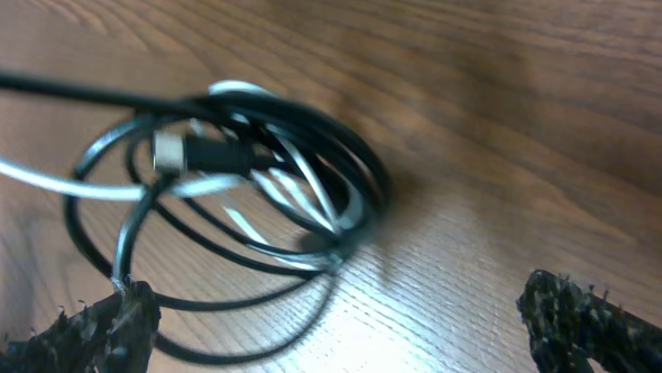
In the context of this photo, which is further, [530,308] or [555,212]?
[555,212]

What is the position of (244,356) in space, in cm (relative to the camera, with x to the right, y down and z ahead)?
(-5.8, 11.3, 24.1)

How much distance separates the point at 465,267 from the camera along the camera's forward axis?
0.621ft

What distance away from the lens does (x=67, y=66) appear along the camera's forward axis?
38.7 centimetres

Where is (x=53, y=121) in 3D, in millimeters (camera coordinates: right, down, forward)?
(-298, -69, 385)

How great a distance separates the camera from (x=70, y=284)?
1.100ft

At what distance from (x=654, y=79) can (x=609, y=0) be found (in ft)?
0.147

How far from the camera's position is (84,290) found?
0.325 meters

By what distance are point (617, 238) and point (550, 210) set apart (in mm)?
29

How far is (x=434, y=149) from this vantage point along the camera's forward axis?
0.668 feet

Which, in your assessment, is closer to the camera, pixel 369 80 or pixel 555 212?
pixel 555 212

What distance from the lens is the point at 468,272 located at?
0.188 m

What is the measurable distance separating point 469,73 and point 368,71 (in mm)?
61

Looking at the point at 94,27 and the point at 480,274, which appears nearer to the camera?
the point at 480,274

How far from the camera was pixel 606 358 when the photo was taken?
67mm

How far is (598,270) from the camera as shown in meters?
0.164

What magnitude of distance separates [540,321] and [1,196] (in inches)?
21.22

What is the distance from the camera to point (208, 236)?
0.880 feet

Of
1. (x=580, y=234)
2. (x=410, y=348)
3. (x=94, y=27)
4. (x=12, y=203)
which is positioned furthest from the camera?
(x=12, y=203)

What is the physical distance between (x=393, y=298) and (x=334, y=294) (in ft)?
0.118

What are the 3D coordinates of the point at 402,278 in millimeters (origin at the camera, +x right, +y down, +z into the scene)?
(40, 51, 203)

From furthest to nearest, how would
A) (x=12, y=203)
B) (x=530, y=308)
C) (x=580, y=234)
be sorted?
(x=12, y=203)
(x=580, y=234)
(x=530, y=308)

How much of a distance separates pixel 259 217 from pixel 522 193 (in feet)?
0.527
